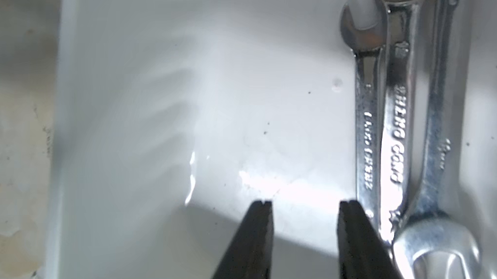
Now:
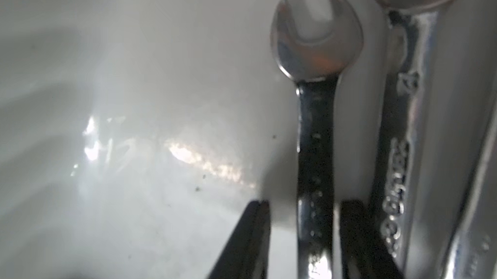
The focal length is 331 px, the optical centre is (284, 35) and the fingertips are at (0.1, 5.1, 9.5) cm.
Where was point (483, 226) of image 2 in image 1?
[444, 134]
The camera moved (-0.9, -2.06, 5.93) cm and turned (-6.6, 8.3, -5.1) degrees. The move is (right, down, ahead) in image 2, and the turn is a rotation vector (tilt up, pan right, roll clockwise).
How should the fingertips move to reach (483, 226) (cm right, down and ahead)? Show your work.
In image 1: (444, 134)
Lens distortion: small
With the camera's turn undone = (444, 134) rotated by (6.6, -8.3, 5.1) degrees = (378, 100)
Shift in y = 100 − 226 = -126 px
Pixels from centre = 100 − 35 = 65 px
Depth = (focal length × move down − pixels from centre × move ahead) ÷ shift = (331 × (-2.06) − 65 × 5.93) ÷ (-126) = (-681.86 − 385.45) ÷ (-126) = -1067.31 ÷ (-126) = 8.5 cm
Right of the camera ≈ 5.1 cm
Down from the camera ≈ 4.6 cm
Offset = (right, down, depth) − fingertips = (5.1, 4.6, 8.5) − (0.1, 5.1, 9.5) = (5.0, -0.5, -1.0) cm
Is that point where the fingertips would close? no
